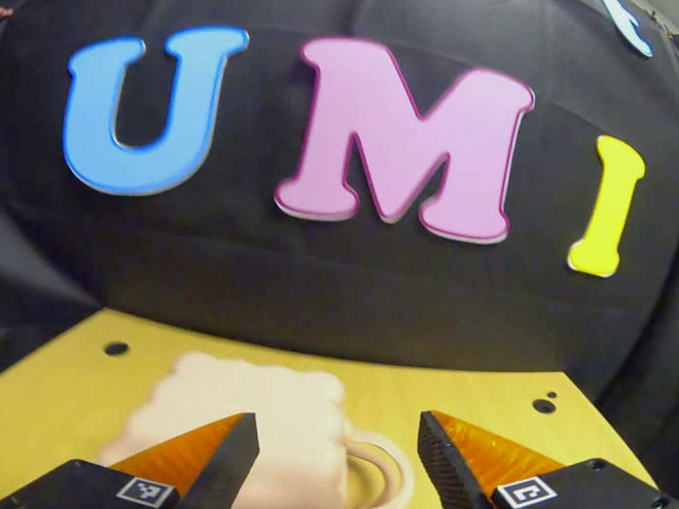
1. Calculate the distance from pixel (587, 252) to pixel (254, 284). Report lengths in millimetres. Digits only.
602
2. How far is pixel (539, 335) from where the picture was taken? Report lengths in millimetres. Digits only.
581
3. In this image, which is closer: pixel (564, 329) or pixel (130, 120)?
pixel (130, 120)
